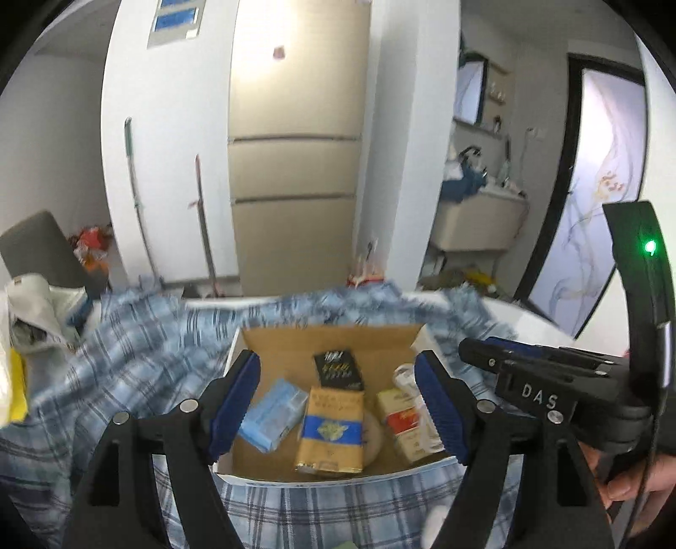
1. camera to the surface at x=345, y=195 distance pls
1050mm
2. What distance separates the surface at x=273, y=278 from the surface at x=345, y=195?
498mm
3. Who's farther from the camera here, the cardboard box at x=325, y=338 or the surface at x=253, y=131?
the surface at x=253, y=131
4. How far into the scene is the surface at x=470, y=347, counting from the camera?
167mm
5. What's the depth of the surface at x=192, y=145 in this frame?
1135mm
